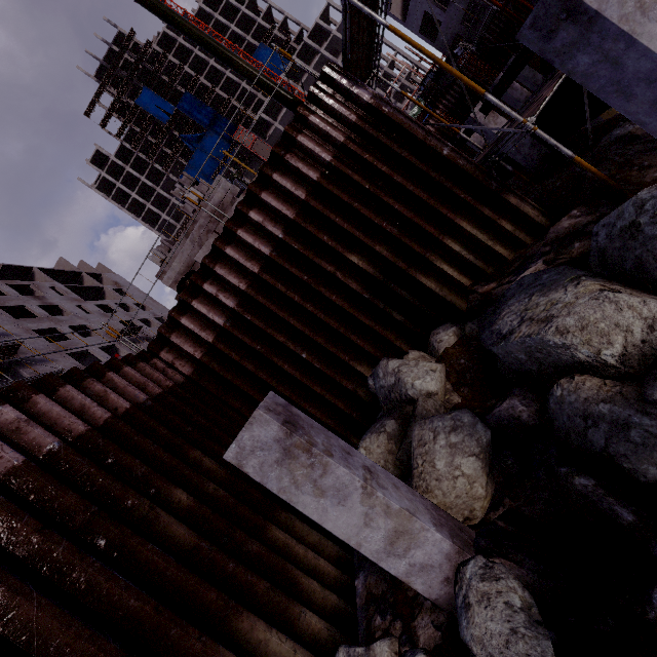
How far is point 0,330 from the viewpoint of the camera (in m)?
29.0

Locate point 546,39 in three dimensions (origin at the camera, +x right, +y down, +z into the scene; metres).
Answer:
(2.05, -2.72, 3.09)

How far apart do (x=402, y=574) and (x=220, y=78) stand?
9307cm

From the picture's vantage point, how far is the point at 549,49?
3158mm

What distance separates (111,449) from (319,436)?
3483mm

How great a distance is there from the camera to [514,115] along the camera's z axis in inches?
228

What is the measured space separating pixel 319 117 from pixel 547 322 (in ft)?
21.1

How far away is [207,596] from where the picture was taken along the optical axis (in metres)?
3.87

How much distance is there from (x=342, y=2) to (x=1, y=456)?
28.4ft

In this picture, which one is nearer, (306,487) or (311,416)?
(306,487)

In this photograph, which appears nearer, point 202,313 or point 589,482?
point 589,482

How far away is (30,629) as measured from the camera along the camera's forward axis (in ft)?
9.22

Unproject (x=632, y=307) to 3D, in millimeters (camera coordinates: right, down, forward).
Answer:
(3214, -222, 3469)

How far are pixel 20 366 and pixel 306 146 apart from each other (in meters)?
32.1

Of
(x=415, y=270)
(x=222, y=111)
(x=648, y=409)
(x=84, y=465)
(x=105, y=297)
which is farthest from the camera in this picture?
(x=222, y=111)

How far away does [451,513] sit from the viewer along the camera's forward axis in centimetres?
379

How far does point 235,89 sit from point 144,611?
297 feet

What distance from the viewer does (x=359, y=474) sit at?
3.23 metres

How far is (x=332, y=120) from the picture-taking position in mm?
7414

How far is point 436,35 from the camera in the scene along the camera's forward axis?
1463 inches

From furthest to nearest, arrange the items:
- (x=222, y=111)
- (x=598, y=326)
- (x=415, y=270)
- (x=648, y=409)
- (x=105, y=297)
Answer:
1. (x=222, y=111)
2. (x=105, y=297)
3. (x=415, y=270)
4. (x=598, y=326)
5. (x=648, y=409)

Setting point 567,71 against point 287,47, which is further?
point 287,47

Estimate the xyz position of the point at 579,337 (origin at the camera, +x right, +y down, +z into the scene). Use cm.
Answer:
(276, 10, 362)
